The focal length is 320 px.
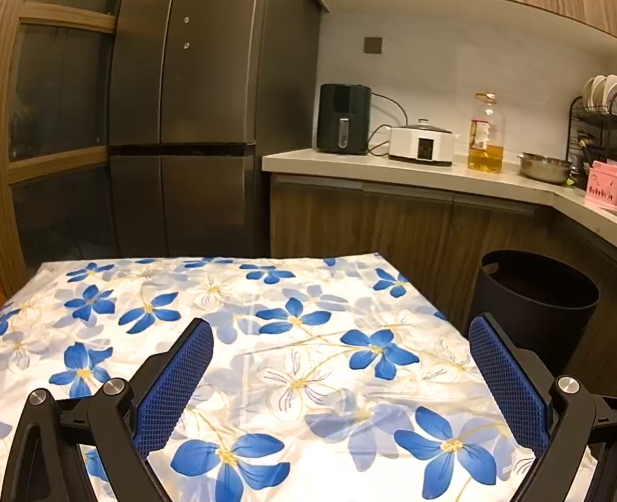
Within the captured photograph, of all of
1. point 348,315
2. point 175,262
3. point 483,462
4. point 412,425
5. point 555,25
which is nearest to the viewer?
point 483,462

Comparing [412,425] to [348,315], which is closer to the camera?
[412,425]

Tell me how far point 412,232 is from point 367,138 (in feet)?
1.696

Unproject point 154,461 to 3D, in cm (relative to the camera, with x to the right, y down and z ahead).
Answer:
(-13.5, 17.8, 20.2)

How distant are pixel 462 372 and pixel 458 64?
4.663 feet

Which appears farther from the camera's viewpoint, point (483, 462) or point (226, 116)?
point (226, 116)

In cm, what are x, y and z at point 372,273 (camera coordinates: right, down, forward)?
(12.3, 4.4, 60.8)

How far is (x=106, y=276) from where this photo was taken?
0.499m

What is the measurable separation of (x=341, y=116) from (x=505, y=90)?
2.692ft

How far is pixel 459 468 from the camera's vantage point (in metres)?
0.213

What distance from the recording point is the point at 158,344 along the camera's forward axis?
35.3cm

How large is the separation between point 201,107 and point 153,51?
0.344 meters

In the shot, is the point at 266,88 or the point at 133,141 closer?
the point at 266,88

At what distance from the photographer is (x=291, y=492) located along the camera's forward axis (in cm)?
20.2

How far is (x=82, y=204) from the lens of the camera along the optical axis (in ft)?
3.647

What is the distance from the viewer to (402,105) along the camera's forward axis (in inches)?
52.33

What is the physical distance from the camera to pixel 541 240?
33.62 inches

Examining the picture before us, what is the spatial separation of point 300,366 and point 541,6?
1431 millimetres

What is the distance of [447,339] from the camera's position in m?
0.403

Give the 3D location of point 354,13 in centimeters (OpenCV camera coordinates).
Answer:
(19.6, -116.3, 123.2)

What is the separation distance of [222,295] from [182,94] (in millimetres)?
786

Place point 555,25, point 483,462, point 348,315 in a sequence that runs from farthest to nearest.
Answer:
point 555,25
point 348,315
point 483,462

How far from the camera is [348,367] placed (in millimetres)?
339
